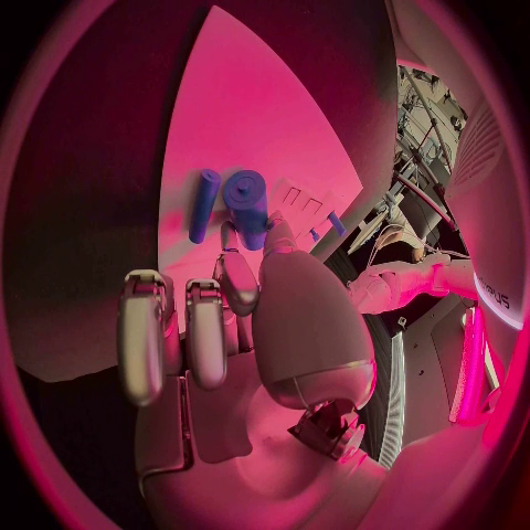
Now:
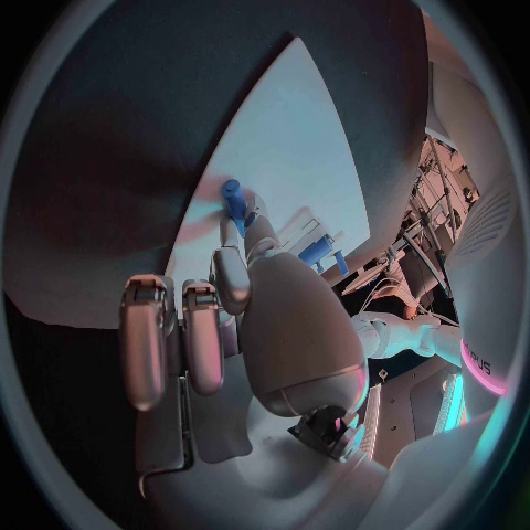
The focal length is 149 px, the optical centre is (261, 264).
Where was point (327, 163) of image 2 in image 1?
[292, 124]
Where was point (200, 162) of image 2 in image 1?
[155, 174]
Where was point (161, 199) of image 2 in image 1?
[131, 224]
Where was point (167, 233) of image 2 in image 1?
[147, 253]
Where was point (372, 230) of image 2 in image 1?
[363, 181]
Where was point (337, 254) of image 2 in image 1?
[330, 216]
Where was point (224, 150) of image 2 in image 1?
[174, 153]
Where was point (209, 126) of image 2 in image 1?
[152, 136]
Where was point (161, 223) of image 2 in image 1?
[139, 246]
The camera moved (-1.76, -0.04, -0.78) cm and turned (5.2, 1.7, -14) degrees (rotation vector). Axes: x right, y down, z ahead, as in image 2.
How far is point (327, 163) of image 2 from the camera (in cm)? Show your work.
Match in image 1: (292, 124)
Lens distortion: too large to triangulate
Estimated depth ~ 11.7 cm
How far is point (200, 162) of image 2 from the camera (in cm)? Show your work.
Match in image 1: (155, 174)
Lens distortion: too large to triangulate
Estimated depth ~ 8.7 cm
